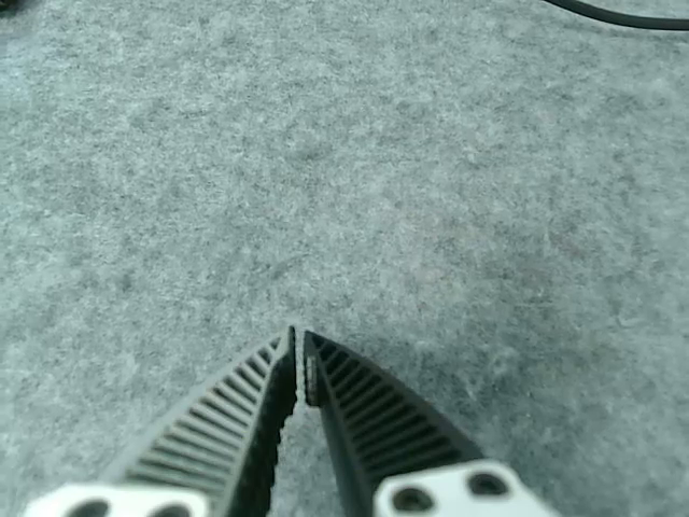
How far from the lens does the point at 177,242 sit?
153mm

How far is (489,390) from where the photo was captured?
0.149m

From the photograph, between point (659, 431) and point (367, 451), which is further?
point (659, 431)

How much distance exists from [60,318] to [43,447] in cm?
3.7

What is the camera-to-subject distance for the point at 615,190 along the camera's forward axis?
0.168 metres

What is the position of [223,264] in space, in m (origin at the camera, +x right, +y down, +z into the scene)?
(-0.035, 0.003, 0.152)

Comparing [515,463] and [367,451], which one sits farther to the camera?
[515,463]

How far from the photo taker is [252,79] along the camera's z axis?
0.169 metres

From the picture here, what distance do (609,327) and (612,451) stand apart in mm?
38

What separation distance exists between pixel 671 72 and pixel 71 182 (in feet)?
0.702

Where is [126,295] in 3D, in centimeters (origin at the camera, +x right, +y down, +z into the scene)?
(-6.4, 1.3, 14.9)

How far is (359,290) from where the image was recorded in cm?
15.2

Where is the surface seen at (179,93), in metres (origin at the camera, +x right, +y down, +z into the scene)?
(-0.054, -0.055, 0.169)

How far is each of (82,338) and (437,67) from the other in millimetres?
144

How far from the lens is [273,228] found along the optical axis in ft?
0.509

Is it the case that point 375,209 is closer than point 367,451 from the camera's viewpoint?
No

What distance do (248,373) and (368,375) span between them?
28mm

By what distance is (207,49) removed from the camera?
0.173 metres

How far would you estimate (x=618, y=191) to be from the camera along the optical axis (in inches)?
6.60

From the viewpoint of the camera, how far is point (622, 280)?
0.529 feet

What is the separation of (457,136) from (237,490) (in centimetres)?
12.8
